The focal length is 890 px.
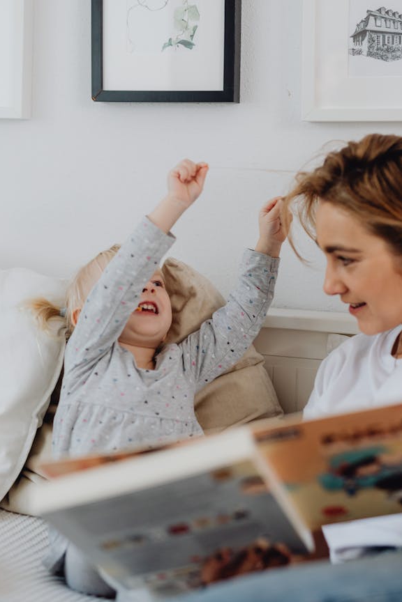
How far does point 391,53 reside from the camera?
1530 mm

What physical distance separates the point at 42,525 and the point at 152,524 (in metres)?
0.76

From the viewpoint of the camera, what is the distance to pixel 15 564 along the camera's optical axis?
1.34 meters

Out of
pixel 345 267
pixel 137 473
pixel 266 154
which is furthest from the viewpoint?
pixel 266 154

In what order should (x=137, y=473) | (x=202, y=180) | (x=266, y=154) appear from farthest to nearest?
1. (x=266, y=154)
2. (x=202, y=180)
3. (x=137, y=473)

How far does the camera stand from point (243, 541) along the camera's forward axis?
825mm

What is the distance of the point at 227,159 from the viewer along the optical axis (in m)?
1.68

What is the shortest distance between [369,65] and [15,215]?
793mm

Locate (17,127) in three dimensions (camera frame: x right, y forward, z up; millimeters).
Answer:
(-379, 1827, 359)

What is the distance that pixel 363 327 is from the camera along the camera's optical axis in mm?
1135

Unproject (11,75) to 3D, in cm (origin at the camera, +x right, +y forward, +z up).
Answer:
(-38, 178, 45)

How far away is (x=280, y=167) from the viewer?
5.43ft

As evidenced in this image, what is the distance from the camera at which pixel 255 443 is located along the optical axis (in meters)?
0.73

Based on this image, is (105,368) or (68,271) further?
(68,271)

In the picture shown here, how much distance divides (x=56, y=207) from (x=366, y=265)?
2.99 ft

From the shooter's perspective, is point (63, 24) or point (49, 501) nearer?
point (49, 501)

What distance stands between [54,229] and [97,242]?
0.10 m

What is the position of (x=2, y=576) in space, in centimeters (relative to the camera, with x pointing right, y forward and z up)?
(-29, 129, -40)

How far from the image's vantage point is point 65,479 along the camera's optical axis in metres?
0.72

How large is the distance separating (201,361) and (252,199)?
37 centimetres

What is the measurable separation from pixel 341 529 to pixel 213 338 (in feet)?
1.69

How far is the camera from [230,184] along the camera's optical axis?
1.69 m

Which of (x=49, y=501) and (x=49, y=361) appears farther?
(x=49, y=361)
